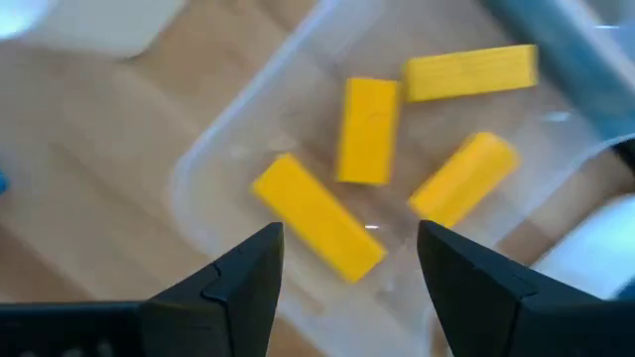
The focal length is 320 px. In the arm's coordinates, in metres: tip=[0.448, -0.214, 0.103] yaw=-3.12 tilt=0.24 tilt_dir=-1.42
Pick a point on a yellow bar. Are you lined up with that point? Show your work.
Yellow bar: pixel (296, 196)
Spot straight below the gripper: (343, 189)
Offset right in the image ≈ -0.029 m
Offset up in the image ≈ -0.002 m
Image right, in the arm's axes = (cos(yaw), sin(yaw)) = (cos(-3.12), sin(-3.12)) = (-1.000, -0.022)
Image up, in the arm's axes = (-sin(yaw), cos(yaw)) = (0.022, -1.000)
Move = offset right × image right + offset up × image up = -0.029 × (-1.000, -0.022) + (-0.002) × (0.022, -1.000) = (0.029, 0.003) m
Goal = tip + move = (0.448, -0.214) + (0.029, 0.003) = (0.477, -0.211) m
Distance to move = √(0.029² + 0.003²) = 0.029 m
Lined up (within 0.02 m)? 0.029 ≥ 0.02, so no
